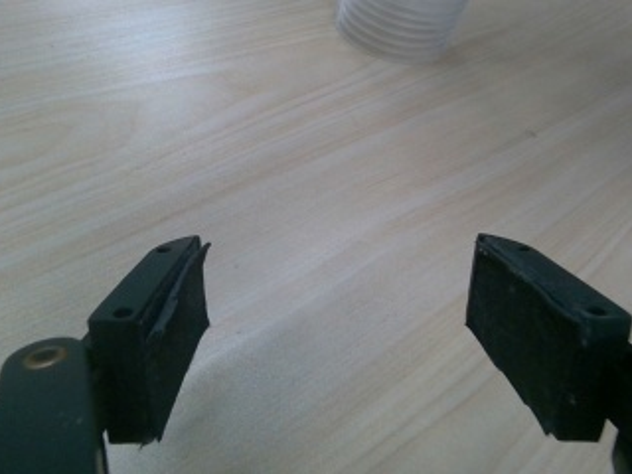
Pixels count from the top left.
Depth of the cup seen at (x=401, y=24) from the viewer? -> ~8.9 inches
Along the viewing direction, how far away is point (x=224, y=409)? -> ~4.9 inches
Please estimate how far point (x=394, y=370) lies from the cup seen at (x=401, y=24). -> ~7.0 inches
Camera distance of point (x=216, y=81)? -> ~8.0 inches
Say which is nearer to the lens: point (x=147, y=62) or point (x=64, y=232). -> point (x=64, y=232)
